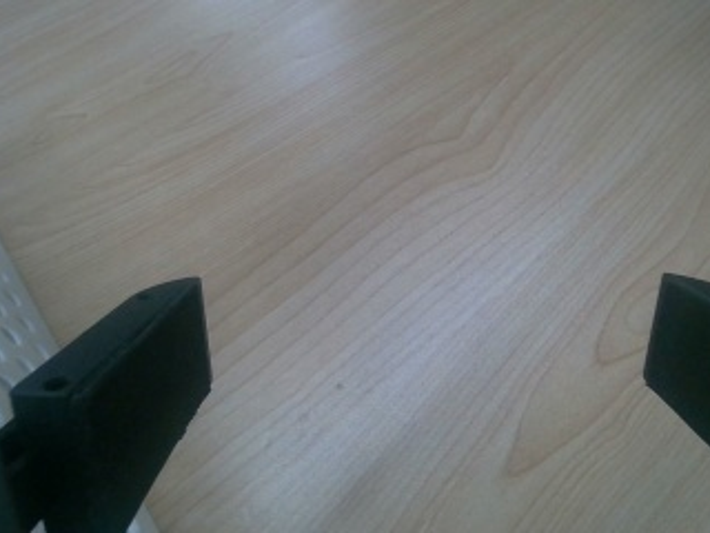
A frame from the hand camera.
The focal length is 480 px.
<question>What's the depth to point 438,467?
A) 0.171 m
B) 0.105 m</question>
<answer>A</answer>
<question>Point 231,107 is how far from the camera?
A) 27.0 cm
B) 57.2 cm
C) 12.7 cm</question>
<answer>A</answer>
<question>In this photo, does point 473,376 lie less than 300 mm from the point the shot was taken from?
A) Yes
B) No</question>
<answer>A</answer>
